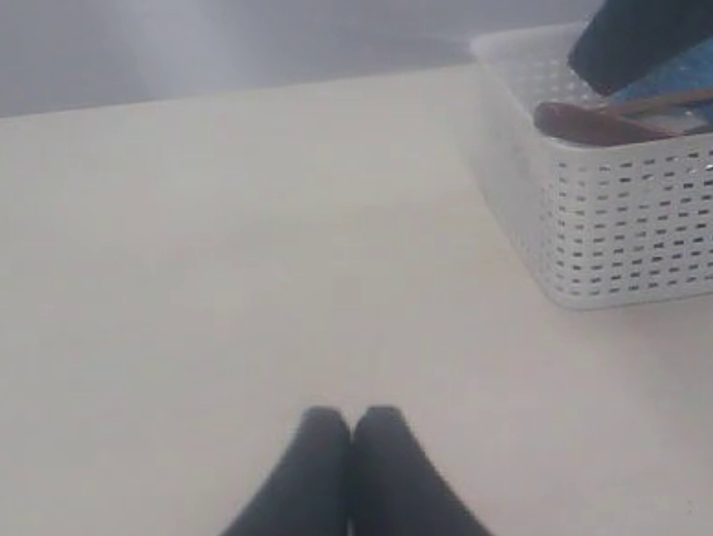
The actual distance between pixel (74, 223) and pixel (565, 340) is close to 31.4 cm.
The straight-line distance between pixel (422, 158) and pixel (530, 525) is 30.9 cm.
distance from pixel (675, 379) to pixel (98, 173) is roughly 40.2 cm
